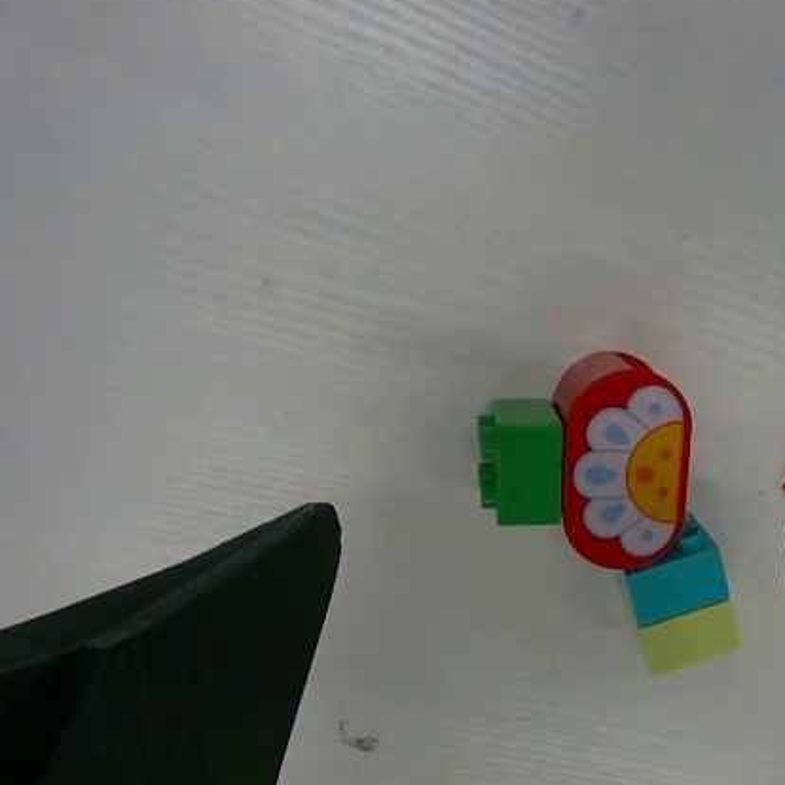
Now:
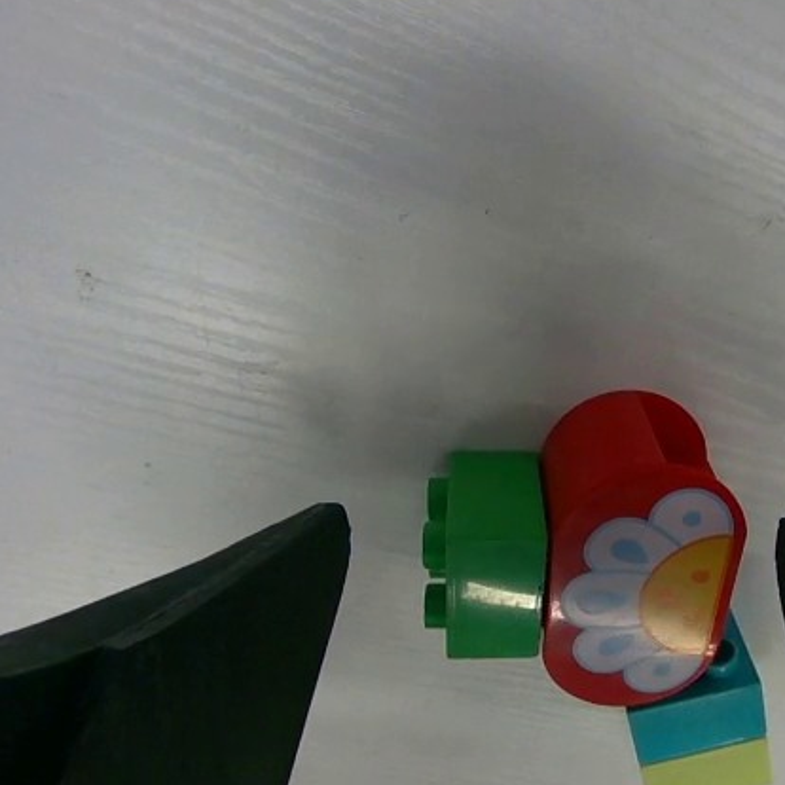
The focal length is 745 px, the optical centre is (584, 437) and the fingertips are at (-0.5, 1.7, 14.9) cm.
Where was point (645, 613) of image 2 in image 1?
[631, 485]
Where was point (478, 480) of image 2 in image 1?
[514, 410]
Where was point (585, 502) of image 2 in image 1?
[584, 400]
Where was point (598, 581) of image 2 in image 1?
[597, 458]
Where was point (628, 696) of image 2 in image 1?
[625, 560]
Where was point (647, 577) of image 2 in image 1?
[630, 455]
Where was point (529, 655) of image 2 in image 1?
[554, 522]
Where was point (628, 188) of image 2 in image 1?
[596, 217]
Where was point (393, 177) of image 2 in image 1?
[453, 215]
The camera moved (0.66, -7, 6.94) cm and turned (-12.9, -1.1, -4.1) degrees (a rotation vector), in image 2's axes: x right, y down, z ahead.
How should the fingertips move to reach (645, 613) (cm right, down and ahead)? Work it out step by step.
In image 1: (631, 485)
Lens distortion: small
Without the rotation = (631, 485) rotated by (12.9, 1.1, 4.1) degrees = (648, 320)
Disparity in y = 320 - 613 = -293 px
Pixels from centre = 320 - 437 = -117 px
Depth = (focal length * move down - pixels from centre * move ahead) / disparity = (745 * (-7) - (-117) * 6.94) / (-293) = (-5215 - (-811.98)) / (-293) = -4403.02 / (-293) = 15.0 cm
Right of the camera = (x - centre x) * depth / focal length = (645 - 584) * 15.0 / 745 = 1.2 cm
Down from the camera = (y - centre y) * depth / focal length = (613 - 437) * 15.0 / 745 = 3.5 cm
Offset = (right, down, depth) - fingertips = (1.2, 3.5, 15.0) - (-0.5, 1.7, 14.9) = (1.7, 1.8, 0.1) cm
Would closing now pinch that exact spot? maybe
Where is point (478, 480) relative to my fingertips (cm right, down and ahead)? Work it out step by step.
In image 1: (514, 410)
Lens distortion: small
Without the rotation = (514, 410) rotated by (12.9, 1.1, 4.1) degrees = (535, 233)
Disparity in y = 233 - 480 = -247 px
Pixels from centre = 233 - 437 = -204 px
Depth = (focal length * move down - pixels from centre * move ahead) / disparity = (745 * (-7) - (-204) * 6.94) / (-247) = (-5215 - (-1415.76)) / (-247) = -3799.24 / (-247) = 15.4 cm
Right of the camera = (x - centre x) * depth / focal length = (478 - 584) * 15.4 / 745 = -2.2 cm
Down from the camera = (y - centre y) * depth / focal length = (480 - 437) * 15.4 / 745 = 0.9 cm
Offset = (right, down, depth) - fingertips = (-2.2, 0.9, 15.4) - (-0.5, 1.7, 14.9) = (-1.7, -0.8, 0.5) cm
Would closing now pinch that exact spot? maybe
